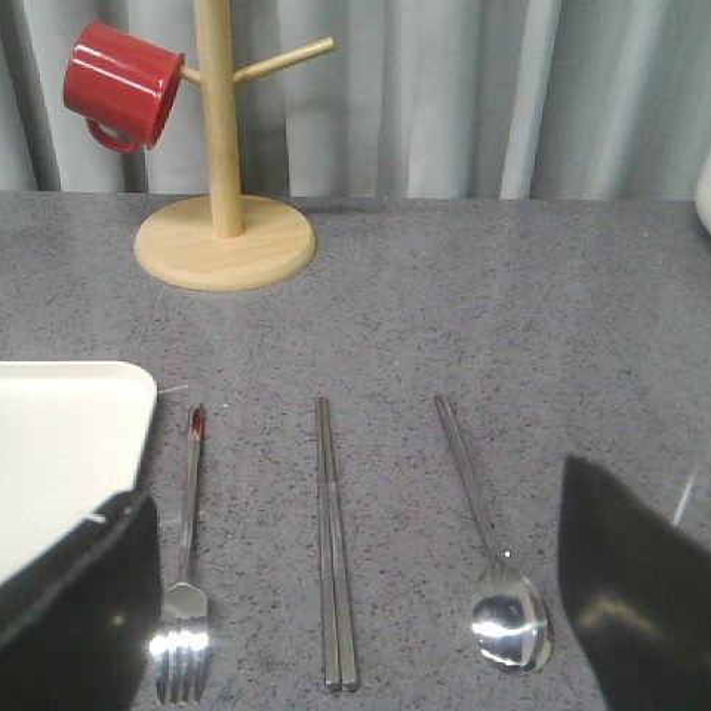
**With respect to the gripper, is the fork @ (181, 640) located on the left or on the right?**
Left

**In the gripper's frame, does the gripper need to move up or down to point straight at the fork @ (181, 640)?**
Down

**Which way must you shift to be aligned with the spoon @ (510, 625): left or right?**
Right

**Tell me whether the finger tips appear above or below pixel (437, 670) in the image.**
Above

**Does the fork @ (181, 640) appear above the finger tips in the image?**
No

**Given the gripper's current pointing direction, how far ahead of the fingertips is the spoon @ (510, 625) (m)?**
Around 0.175 metres

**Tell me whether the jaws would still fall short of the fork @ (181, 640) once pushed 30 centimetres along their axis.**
No

